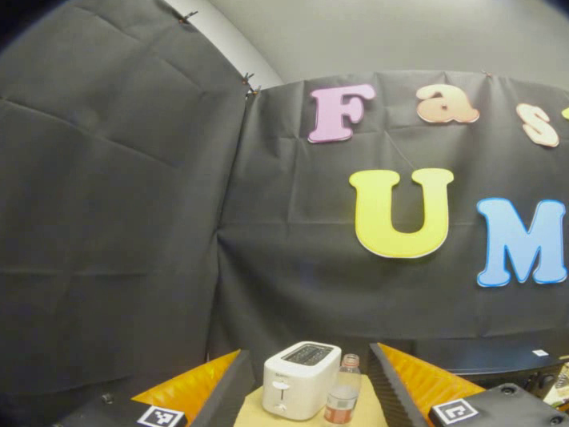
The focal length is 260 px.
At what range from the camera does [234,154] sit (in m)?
1.16

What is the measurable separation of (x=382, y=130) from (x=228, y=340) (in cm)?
117.4

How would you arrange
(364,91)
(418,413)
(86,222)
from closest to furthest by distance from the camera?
(418,413) → (86,222) → (364,91)

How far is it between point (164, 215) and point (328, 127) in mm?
787

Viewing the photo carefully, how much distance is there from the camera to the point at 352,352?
2.324ft

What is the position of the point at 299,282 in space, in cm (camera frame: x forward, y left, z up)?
(86.9, -5.2, -27.5)

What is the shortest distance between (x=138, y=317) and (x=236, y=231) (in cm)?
51.8

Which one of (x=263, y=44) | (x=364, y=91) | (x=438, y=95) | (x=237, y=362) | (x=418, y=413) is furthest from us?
(x=263, y=44)

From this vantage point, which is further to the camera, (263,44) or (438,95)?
(263,44)

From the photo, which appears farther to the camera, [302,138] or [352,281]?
[302,138]

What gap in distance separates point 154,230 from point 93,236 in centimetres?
22.0

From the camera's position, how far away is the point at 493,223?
2.053 ft

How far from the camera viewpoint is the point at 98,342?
47.7cm

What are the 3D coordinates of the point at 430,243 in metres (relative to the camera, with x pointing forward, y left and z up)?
(0.708, -0.461, -0.101)

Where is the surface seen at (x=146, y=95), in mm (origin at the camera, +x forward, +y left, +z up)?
(725, 490, 484)

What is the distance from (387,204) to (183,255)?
731 millimetres

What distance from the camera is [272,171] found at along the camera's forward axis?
1.08m

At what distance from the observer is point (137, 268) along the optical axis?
657mm

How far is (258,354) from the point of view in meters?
0.87

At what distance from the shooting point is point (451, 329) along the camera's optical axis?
23.13 inches

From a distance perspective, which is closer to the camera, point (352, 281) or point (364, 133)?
point (352, 281)

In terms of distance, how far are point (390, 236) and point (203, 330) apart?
779 millimetres

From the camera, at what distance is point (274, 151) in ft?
3.71
